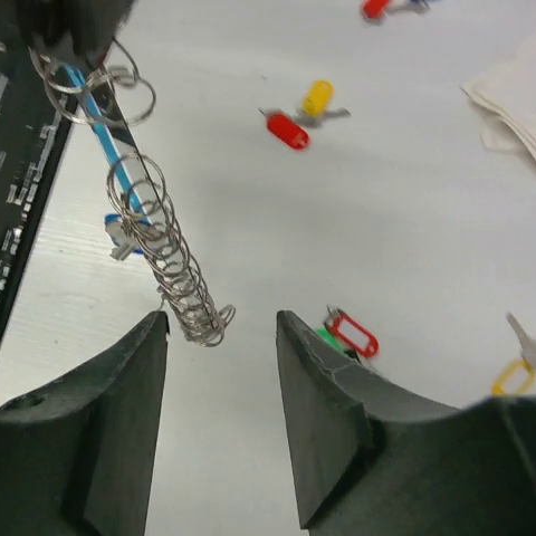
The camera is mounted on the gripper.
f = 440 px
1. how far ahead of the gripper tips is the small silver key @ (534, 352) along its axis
11.2 cm.
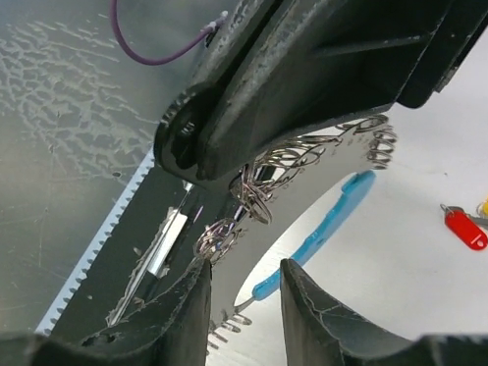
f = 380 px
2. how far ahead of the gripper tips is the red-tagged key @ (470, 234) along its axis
15.3 cm.
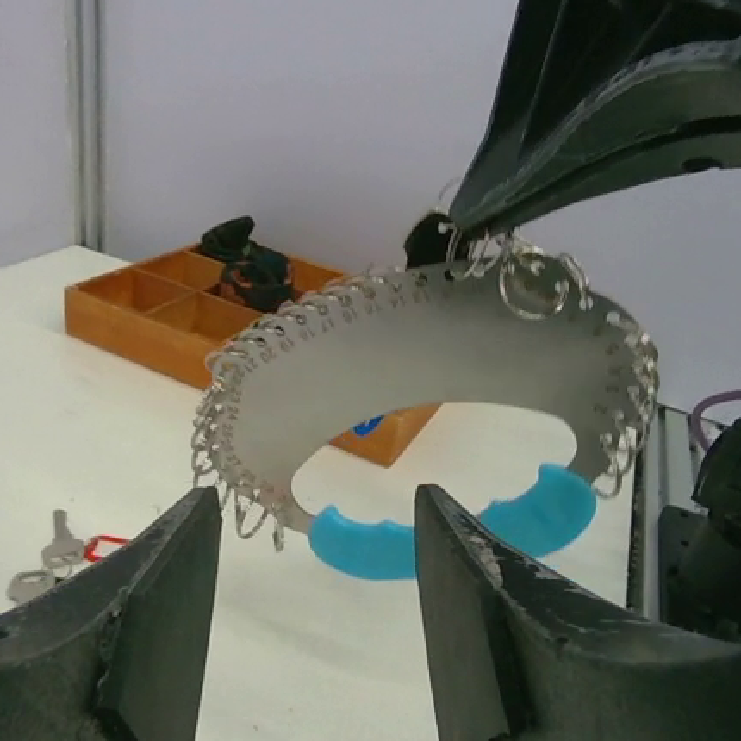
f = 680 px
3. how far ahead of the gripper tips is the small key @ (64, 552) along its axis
11.7 cm.
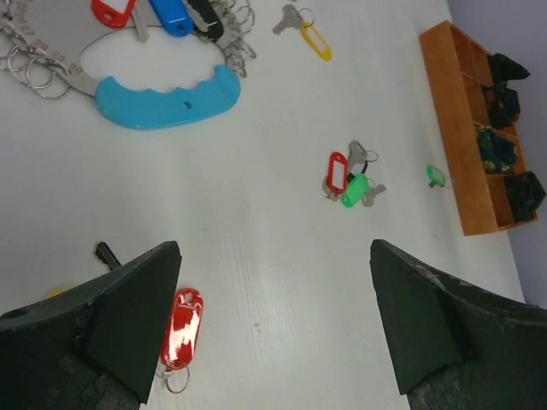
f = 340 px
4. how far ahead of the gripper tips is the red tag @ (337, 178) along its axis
15.3 cm.
